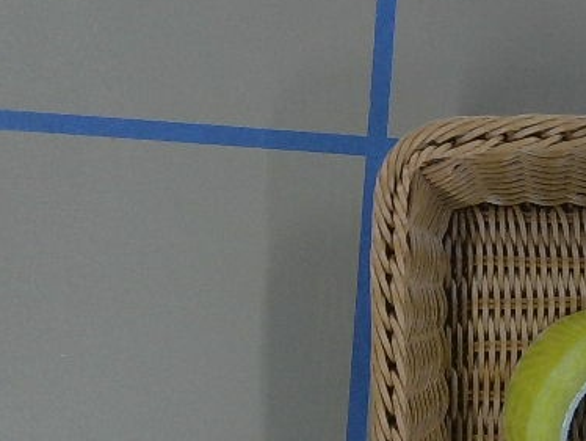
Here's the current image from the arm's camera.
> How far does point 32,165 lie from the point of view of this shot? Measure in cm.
38.6 cm
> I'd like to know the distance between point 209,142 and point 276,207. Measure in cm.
4.8 cm
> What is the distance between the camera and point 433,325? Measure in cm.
33.9 cm
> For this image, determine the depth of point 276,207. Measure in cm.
37.3 cm
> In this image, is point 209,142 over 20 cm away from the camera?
yep
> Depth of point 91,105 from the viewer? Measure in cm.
38.5 cm
